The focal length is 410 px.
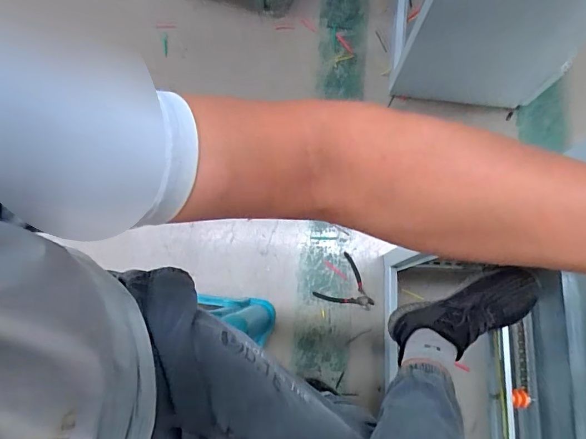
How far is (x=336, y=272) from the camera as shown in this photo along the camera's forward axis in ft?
3.602

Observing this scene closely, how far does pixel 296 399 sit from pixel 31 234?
389 millimetres

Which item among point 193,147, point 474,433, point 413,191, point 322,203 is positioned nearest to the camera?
point 193,147

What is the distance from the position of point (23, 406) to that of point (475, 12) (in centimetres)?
106.9

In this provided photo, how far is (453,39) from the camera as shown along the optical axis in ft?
3.336

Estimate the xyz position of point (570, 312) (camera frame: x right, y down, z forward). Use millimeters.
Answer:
(446, 149, 665)

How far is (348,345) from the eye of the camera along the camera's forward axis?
3.450 feet

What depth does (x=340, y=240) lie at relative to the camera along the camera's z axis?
1.114m

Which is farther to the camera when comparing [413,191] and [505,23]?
[505,23]

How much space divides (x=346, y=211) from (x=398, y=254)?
2.766ft

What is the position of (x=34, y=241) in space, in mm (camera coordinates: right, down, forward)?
(-136, 12, 218)

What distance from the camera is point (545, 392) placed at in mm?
938

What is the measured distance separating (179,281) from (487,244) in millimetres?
375

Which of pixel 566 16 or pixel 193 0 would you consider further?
pixel 193 0

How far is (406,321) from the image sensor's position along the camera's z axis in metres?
0.788

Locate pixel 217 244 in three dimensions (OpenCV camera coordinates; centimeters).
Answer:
(-20.1, 6.8, 110.9)

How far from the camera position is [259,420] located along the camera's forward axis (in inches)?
18.20

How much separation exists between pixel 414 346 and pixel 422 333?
3.1 cm

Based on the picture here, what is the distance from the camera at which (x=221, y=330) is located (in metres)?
0.511

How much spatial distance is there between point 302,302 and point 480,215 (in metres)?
0.881

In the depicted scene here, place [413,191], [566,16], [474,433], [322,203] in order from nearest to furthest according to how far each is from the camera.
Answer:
[413,191], [322,203], [566,16], [474,433]

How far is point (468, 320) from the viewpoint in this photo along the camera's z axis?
72.2 cm

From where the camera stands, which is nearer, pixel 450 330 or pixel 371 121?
pixel 371 121
